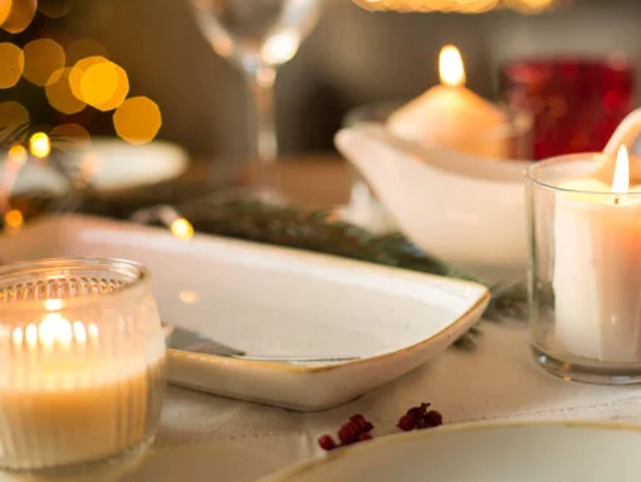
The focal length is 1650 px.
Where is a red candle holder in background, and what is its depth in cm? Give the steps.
Location: (568, 100)
Opposite edges: (501, 94), (631, 105)
Size in pixels = sqrt((631 - 501)^2 + (105 - 94)^2) = 130 px
Physical size: about 8.1 cm
Distance = focal length * physical size / size in pixels = 1650 * 8.1 / 130 = 102.8 cm
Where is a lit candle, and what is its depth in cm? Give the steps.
Location: (614, 269)
Opposite edges: (616, 361), (620, 148)
Size in pixels = sqrt((620 - 616)^2 + (361 - 148)^2) = 213 px
Physical size: about 9.4 cm
Distance = focal length * physical size / size in pixels = 1650 * 9.4 / 213 = 72.8 cm
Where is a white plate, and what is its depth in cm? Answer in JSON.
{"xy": [273, 306], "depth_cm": 80.3}
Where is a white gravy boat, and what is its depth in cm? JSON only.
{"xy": [471, 191], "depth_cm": 85.0}
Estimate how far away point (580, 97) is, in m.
1.024
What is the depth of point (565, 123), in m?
1.027
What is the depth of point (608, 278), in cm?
72.6
